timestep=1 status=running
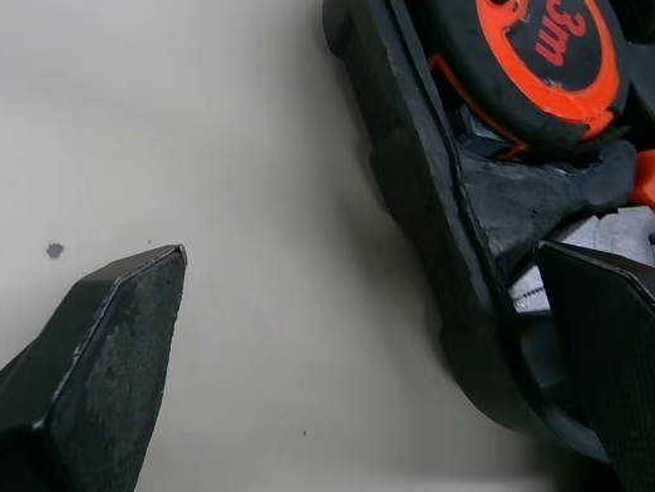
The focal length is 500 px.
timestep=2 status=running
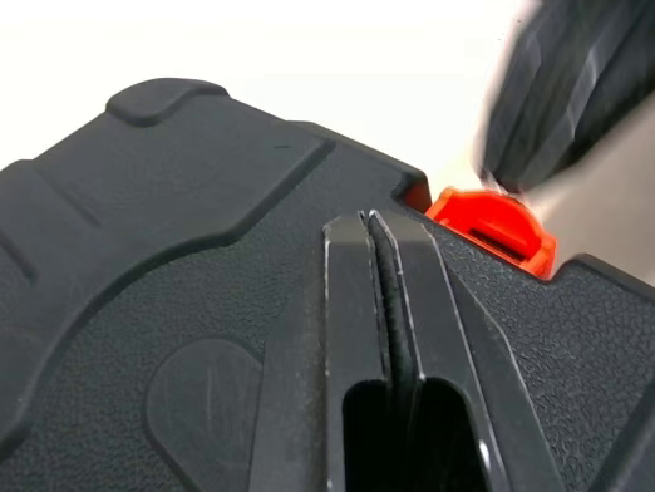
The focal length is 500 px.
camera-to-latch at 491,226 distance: 12.3 cm.
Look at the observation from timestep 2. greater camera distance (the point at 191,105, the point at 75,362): The point at 191,105.
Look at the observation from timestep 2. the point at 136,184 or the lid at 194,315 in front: The lid at 194,315.
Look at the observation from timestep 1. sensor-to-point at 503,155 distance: 12.0 cm.
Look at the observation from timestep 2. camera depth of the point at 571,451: 8.7 cm.
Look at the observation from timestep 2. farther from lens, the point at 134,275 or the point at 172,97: The point at 172,97.
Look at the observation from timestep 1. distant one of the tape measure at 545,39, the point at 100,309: The tape measure at 545,39.
